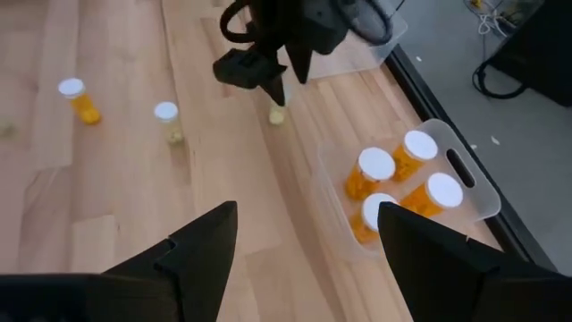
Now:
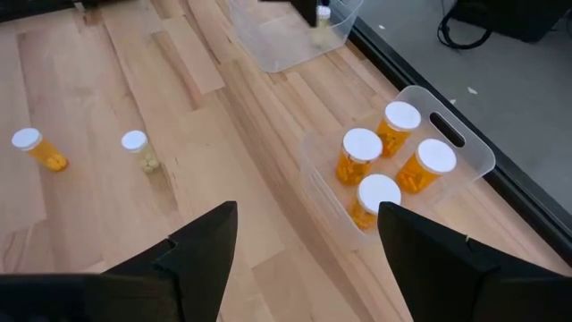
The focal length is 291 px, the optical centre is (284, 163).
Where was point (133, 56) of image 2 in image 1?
[180, 35]
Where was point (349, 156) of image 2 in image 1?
[361, 171]
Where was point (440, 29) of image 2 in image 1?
[476, 73]
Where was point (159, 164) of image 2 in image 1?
[183, 138]
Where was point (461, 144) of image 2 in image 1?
[471, 185]
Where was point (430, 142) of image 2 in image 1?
[441, 176]
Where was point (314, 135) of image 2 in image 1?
[332, 145]
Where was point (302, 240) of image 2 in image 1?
[299, 240]
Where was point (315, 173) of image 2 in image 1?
[327, 180]
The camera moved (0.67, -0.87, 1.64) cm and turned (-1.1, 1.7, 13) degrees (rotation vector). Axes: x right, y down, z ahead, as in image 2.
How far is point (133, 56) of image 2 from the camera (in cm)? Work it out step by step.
In image 1: (180, 35)
Lens distortion: small
With the camera's turn undone = (180, 35) rotated by (1.1, -1.7, -13) degrees = (142, 55)
Parallax in x = 142 - 133 = 9 px, too small to triangulate
Estimated depth ≈ 48.7 cm
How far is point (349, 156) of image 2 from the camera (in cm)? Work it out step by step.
In image 1: (361, 171)
Lens distortion: small
With the camera's turn undone = (361, 171) rotated by (1.1, -1.7, -13) degrees = (351, 149)
Parallax in y = 149 - 156 = -7 px, too small to triangulate
Estimated depth ≈ 33.0 cm
